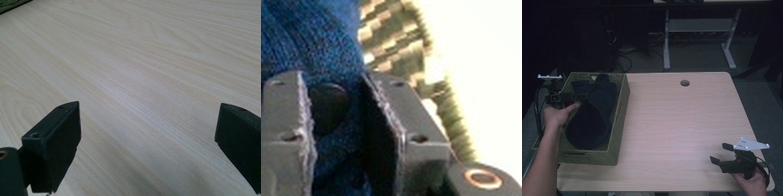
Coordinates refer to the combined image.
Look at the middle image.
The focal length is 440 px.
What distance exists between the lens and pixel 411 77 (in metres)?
0.238

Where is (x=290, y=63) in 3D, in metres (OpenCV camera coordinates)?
(-0.027, -0.009, 0.116)

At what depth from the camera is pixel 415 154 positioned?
80mm

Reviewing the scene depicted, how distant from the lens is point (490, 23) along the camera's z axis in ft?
1.752

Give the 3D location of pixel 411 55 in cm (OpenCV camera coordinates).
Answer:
(1.0, -2.2, 23.8)

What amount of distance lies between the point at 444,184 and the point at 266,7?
3.01 inches

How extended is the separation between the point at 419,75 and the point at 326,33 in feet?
0.379

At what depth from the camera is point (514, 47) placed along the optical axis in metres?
0.546

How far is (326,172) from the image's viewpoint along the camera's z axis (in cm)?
10.9

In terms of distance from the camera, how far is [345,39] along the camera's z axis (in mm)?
125

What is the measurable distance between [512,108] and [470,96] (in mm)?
64

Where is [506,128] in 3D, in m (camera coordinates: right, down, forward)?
(0.108, 0.029, 0.463)

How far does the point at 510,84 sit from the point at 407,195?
44.0 centimetres

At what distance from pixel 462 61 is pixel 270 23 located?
358 mm

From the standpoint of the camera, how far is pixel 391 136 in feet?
0.275

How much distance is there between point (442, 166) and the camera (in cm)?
8.2

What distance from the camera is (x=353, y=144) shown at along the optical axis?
114 mm
